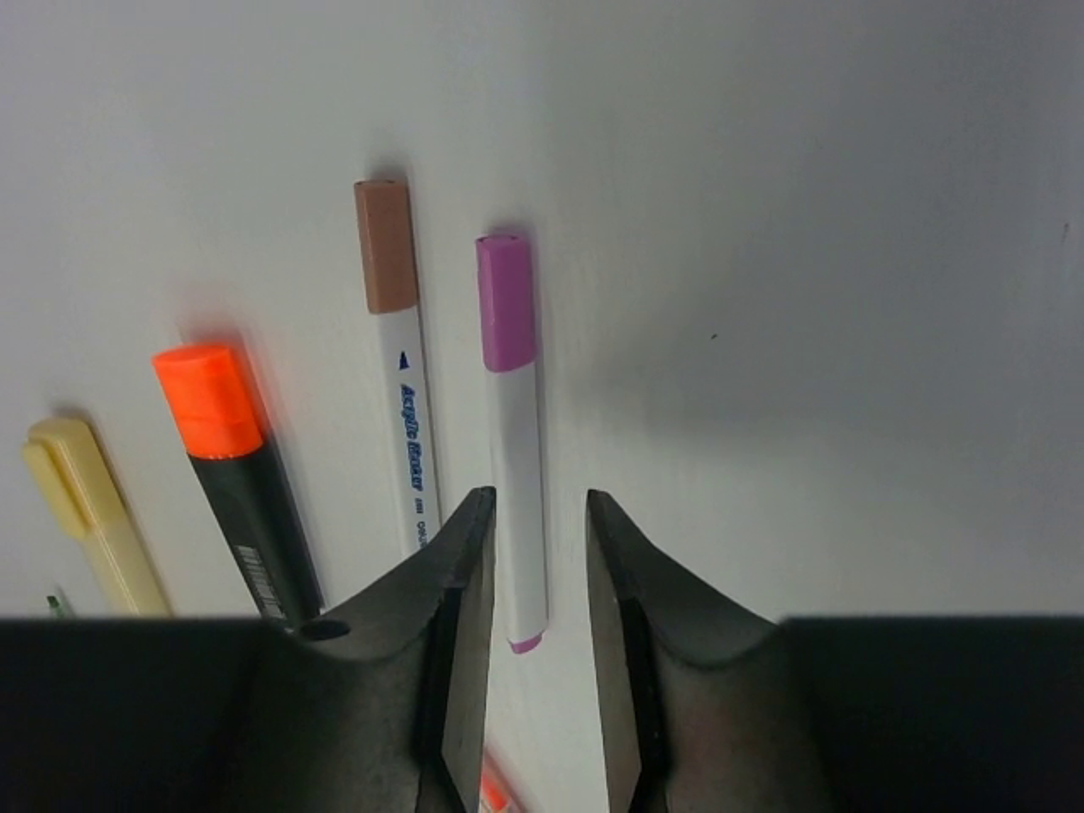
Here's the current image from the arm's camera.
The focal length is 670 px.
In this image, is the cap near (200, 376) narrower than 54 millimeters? yes
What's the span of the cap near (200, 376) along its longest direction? 35 millimeters
